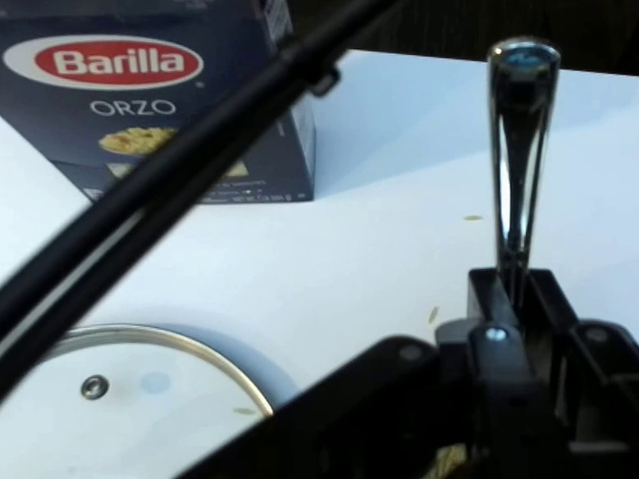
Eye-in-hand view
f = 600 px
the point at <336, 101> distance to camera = 31.9 centimeters
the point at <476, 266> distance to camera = 27.6 centimeters
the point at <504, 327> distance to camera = 12.6 centimeters
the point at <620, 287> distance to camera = 26.4 centimeters
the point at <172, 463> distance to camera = 25.6 centimeters
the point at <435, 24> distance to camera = 110.3 centimeters
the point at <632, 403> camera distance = 9.2 centimeters
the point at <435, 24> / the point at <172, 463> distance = 101.7 centimeters
